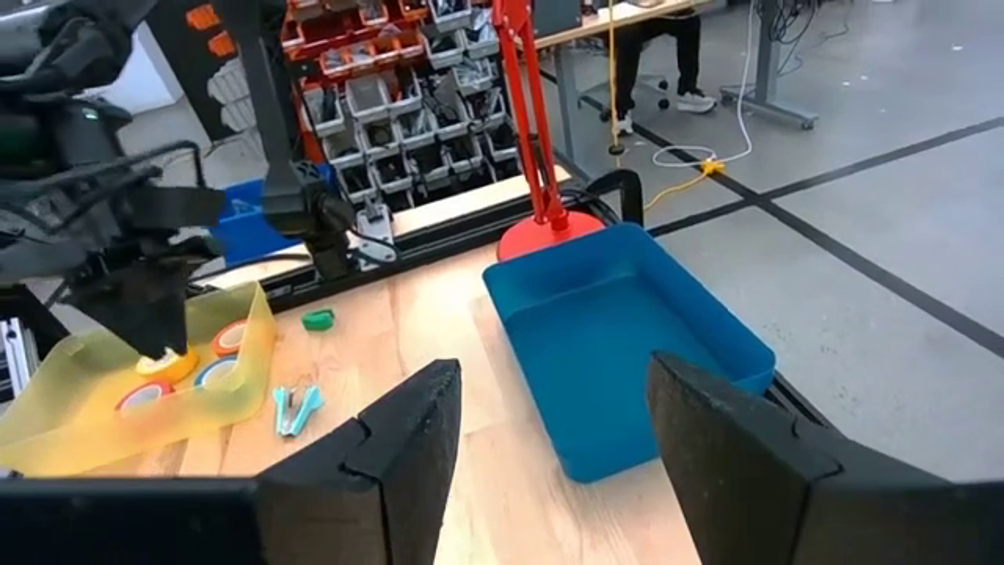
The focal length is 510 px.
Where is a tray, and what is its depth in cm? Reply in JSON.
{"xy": [601, 303], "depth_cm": 58.2}
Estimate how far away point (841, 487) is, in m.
0.055
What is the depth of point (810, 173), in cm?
232.7
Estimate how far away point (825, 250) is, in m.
1.862
